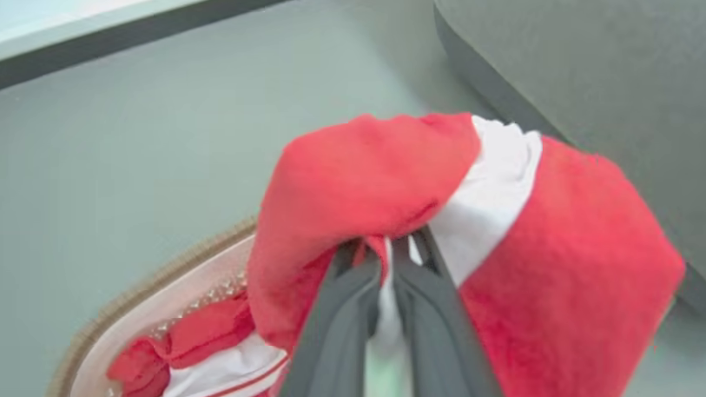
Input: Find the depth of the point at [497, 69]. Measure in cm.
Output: Maybe 46.4 centimetres.
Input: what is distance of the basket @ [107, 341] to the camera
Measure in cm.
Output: The basket @ [107, 341] sits about 26.8 centimetres away.
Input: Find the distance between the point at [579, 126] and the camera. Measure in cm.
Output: It's 40.5 centimetres away.
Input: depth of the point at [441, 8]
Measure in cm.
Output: 49.5 centimetres or so.
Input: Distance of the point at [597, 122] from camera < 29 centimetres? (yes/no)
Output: No.
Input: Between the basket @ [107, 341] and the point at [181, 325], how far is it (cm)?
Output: The distance is about 4.5 centimetres.
